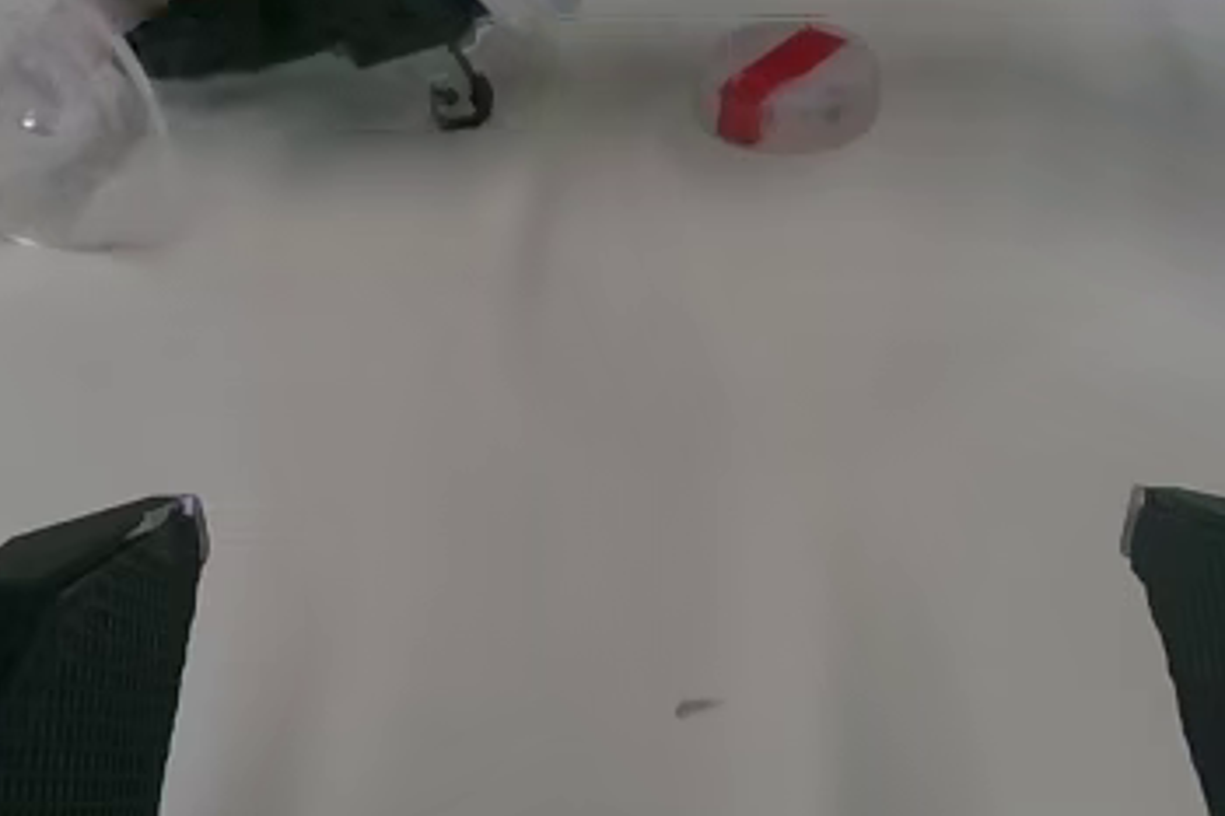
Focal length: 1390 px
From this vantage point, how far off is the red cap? about 0.295 meters
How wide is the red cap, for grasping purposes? about 0.037 meters
